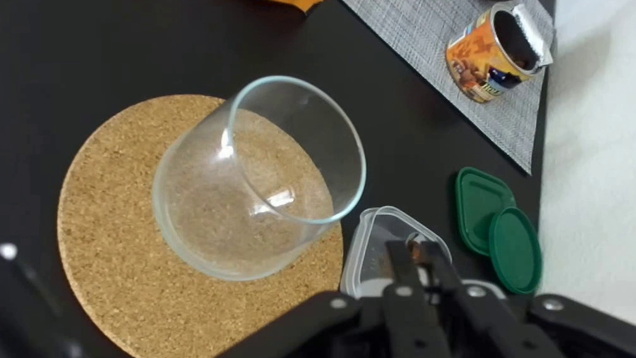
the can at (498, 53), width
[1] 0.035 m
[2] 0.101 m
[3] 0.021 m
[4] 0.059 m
2
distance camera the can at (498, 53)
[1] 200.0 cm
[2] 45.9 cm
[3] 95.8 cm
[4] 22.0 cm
2
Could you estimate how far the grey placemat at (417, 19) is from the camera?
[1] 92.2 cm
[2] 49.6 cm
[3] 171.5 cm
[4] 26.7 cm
2
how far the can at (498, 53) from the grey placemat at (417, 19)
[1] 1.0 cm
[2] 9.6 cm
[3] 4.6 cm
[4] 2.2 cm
2
